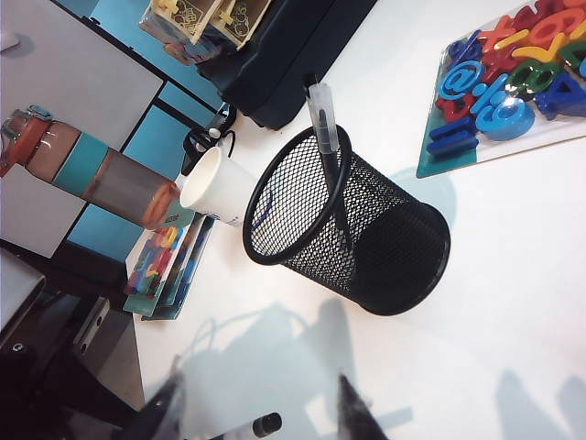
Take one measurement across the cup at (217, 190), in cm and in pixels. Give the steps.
Real size: about 6.0 cm
Edges: (208, 214), (229, 159)
Apparent size = sqrt((229 - 208)^2 + (214 - 159)^2) = 59 px
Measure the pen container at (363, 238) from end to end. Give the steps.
Real size: about 12.7 cm
Edges: (261, 178), (446, 259)
Apparent size = sqrt((446 - 261)^2 + (259 - 178)^2) = 202 px
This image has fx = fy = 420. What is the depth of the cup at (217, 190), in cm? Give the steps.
Distance = focal length * real size / apparent size = 420 * 6.0 / 59 = 42.7 cm
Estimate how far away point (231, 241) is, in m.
0.508
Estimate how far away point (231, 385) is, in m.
0.368
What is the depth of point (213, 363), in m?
0.407
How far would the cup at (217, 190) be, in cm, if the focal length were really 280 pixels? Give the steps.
Distance = focal length * real size / apparent size = 280 * 6.0 / 59 = 28.5 cm
